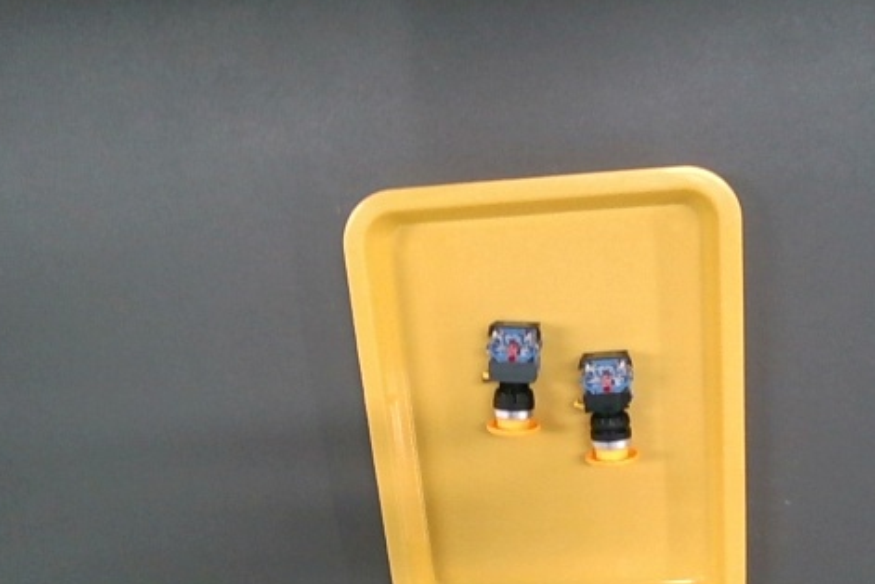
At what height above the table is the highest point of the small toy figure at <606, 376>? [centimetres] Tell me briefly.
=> Its top is 3.4 centimeters up.
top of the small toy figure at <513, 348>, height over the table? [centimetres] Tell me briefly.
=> Its top is 3.4 centimeters up.
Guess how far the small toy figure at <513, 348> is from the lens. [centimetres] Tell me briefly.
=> Close to 49.5 centimeters.
